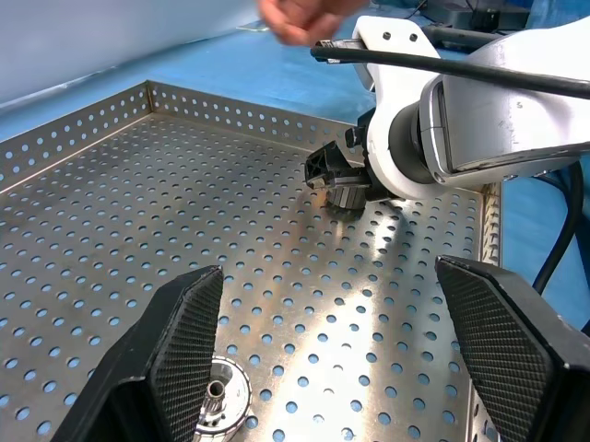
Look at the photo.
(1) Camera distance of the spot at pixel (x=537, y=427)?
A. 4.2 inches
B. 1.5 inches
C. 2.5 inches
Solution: C
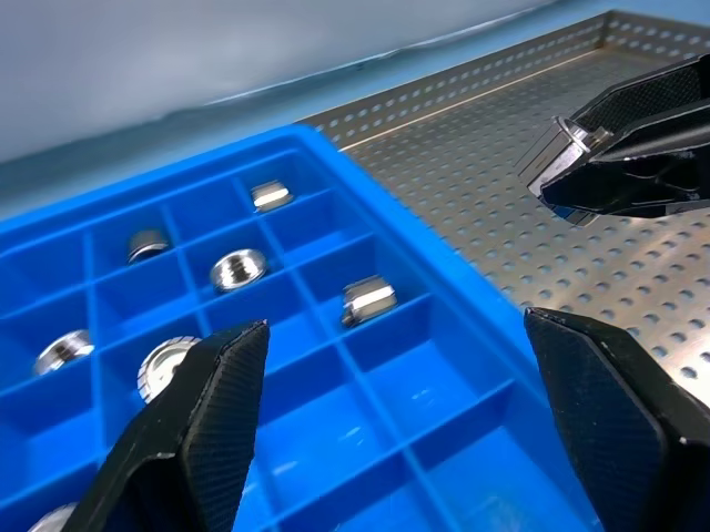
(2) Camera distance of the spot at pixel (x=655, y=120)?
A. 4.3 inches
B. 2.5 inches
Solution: A
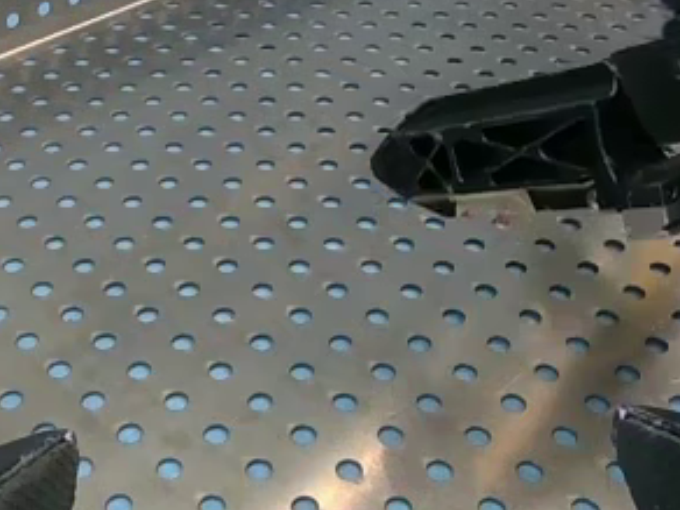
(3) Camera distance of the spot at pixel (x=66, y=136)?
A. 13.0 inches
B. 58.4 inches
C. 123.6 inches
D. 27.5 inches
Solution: A
